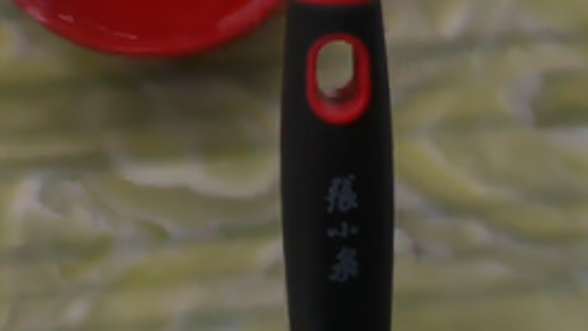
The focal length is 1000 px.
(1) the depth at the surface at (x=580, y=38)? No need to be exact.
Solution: around 19 in
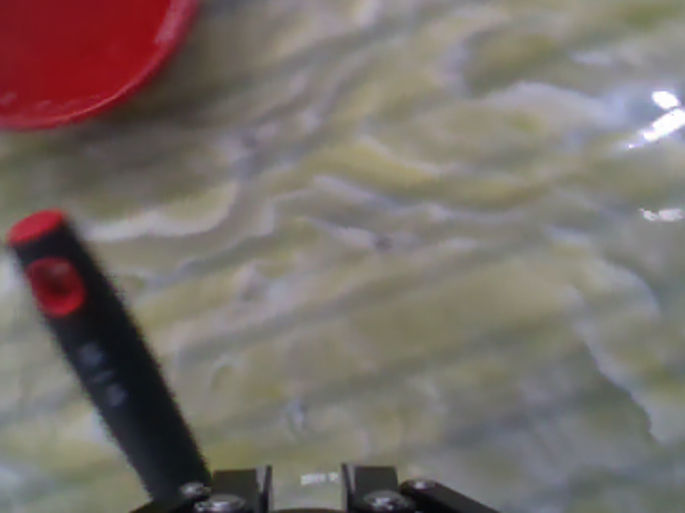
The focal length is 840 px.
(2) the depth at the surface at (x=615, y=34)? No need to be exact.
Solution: around 16 in
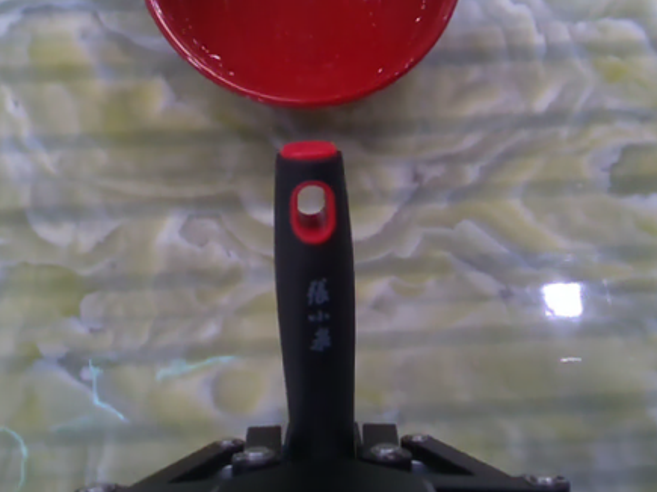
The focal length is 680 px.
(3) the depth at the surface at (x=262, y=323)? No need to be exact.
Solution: around 15 in
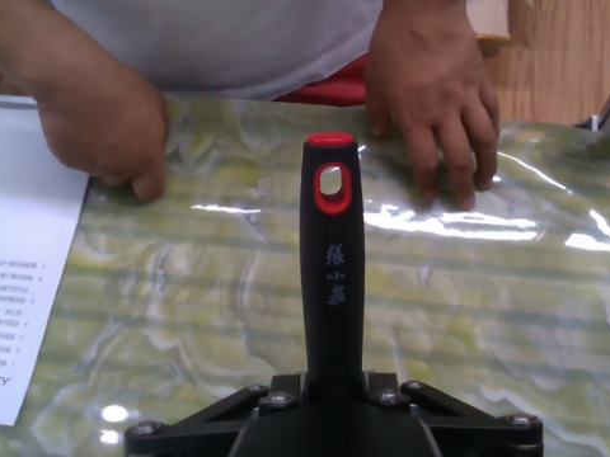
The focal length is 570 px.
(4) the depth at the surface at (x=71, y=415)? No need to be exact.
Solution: around 20 in
